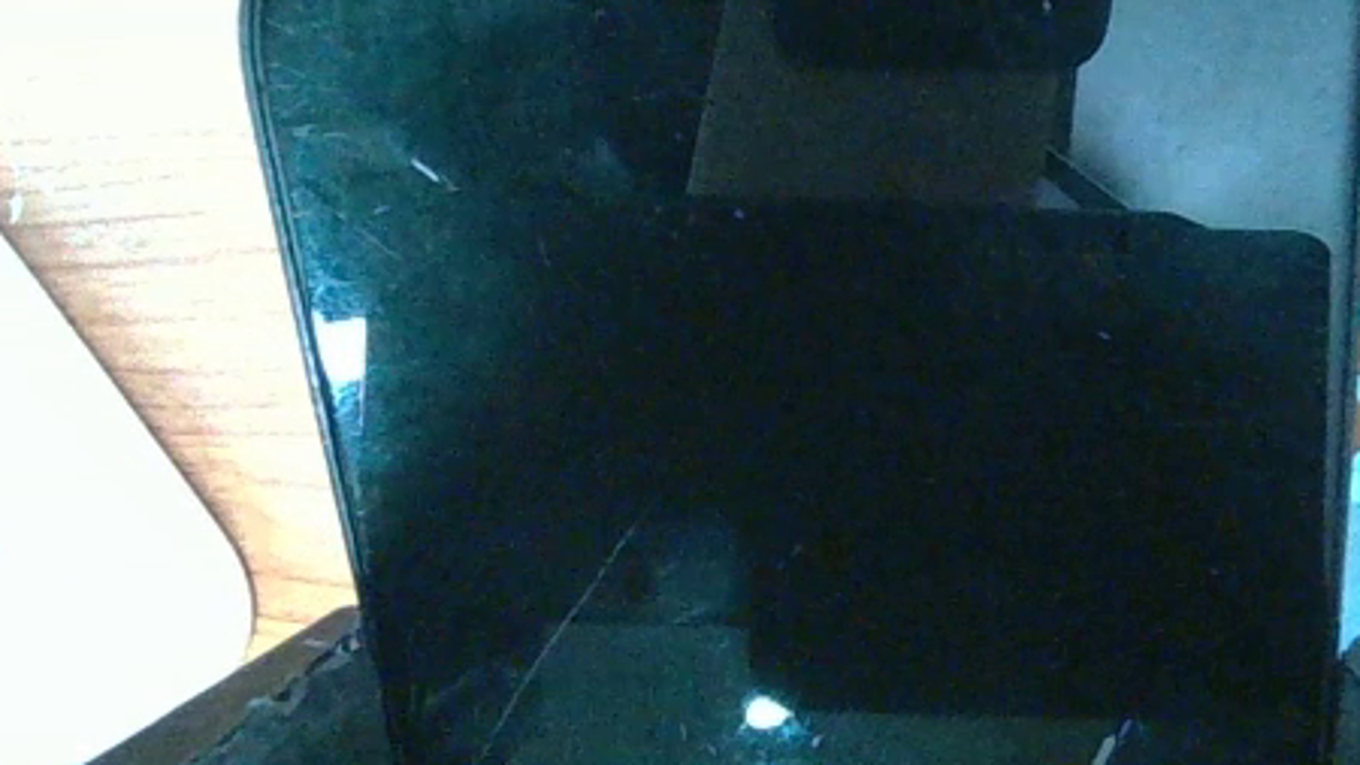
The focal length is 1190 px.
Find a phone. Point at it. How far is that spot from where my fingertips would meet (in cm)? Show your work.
Where the fingertips would meet: pixel (866, 675), depth ≈ 9.6 cm
Phone: pixel (820, 231), depth ≈ 7.6 cm
Forward = object depth − fingertip depth = 7.6 − 9.6 = -2.0 cm
Right of the fingertips ≈ -0.3 cm
Down from the fingertips ≈ -3.5 cm
Total distance = √(forward² + right² + down²) = √((-2.0)² + (-0.3)² + (-3.5)²) = 4.0 cm
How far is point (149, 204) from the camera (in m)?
0.20
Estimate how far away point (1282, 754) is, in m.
0.08
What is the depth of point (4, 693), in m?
0.22
